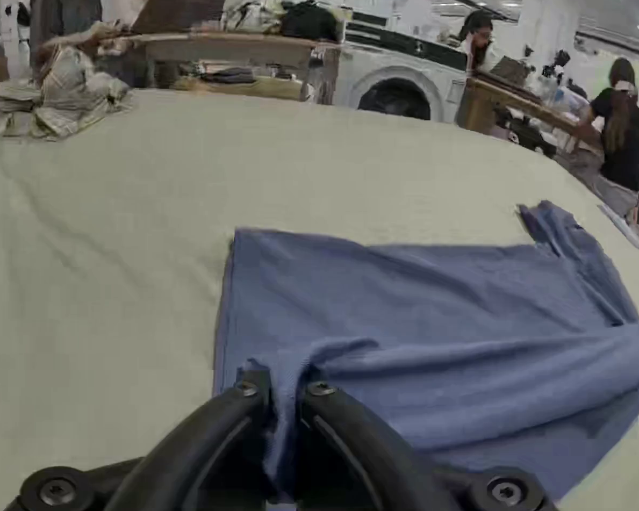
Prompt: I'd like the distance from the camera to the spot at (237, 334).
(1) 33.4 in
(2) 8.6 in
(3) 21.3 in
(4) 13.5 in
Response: (2)

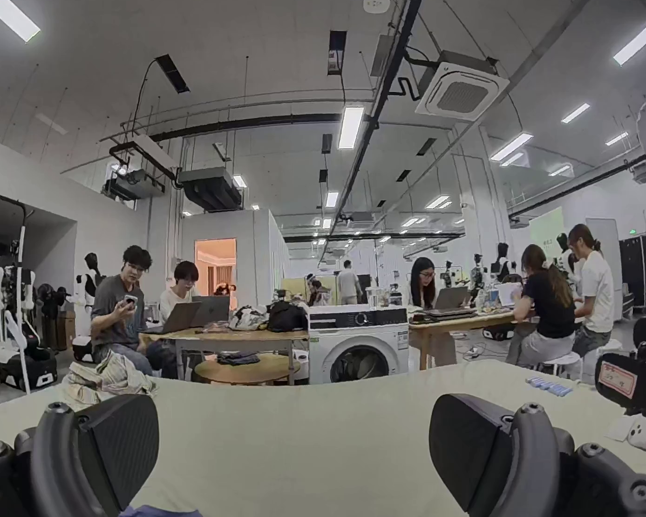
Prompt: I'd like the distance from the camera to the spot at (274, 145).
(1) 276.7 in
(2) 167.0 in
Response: (1)

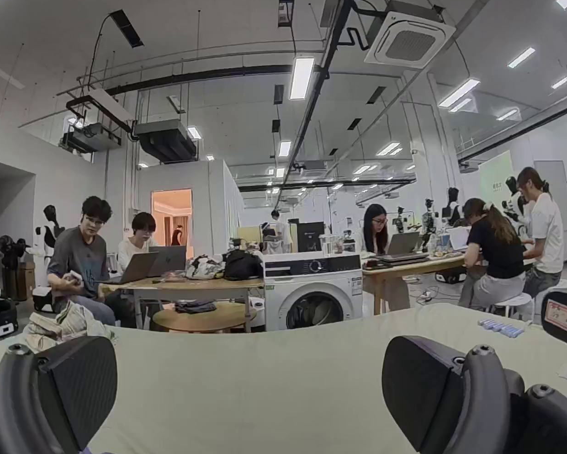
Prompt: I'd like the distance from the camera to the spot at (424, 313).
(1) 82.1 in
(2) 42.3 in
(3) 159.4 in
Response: (2)

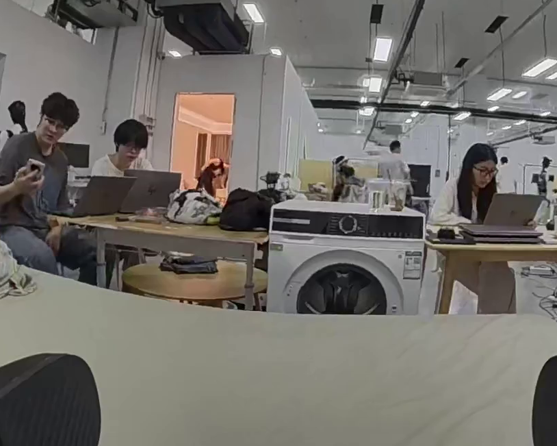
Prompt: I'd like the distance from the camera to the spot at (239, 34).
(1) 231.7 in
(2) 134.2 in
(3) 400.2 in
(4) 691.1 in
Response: (1)

